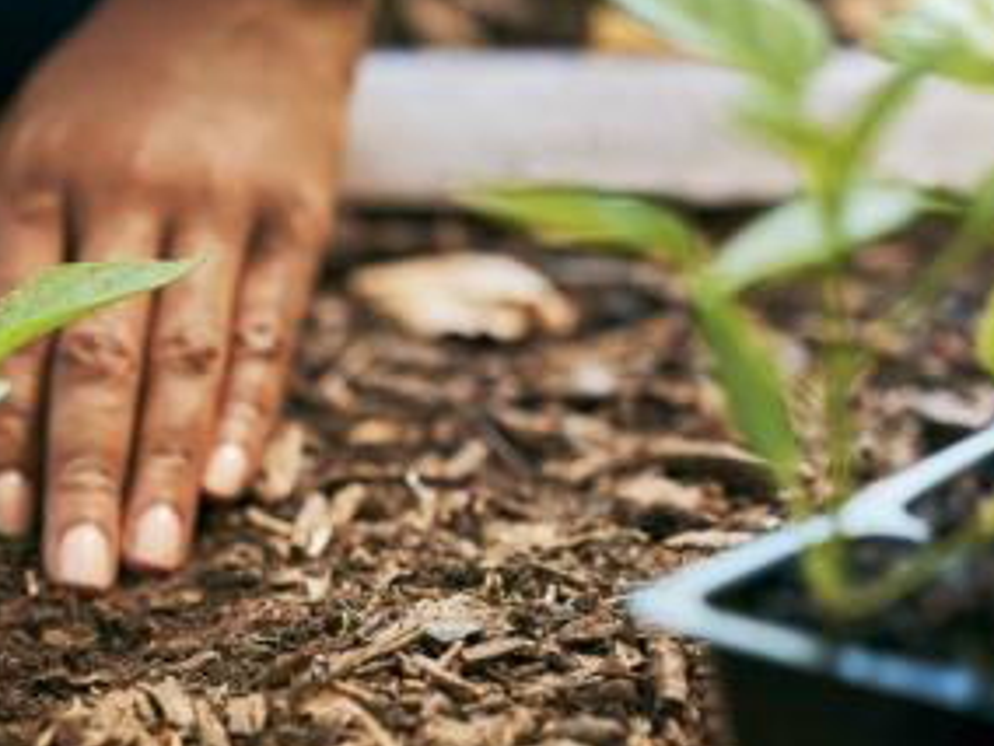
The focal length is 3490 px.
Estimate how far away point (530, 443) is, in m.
0.94
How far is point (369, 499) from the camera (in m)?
0.91
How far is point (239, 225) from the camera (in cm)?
93.8
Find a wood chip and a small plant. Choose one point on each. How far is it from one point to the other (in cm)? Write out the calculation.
Wood chip: at (467, 299), depth ≈ 103.4 cm
Small plant: at (775, 236), depth ≈ 65.3 cm
Difference across the image ≈ 1.9 cm
Depth difference = 103.4 − 65.3 = 38.1 cm
Total distance = √(difference across the image² + depth difference²) = √(1.9² + 38.1²) = 38.1 cm
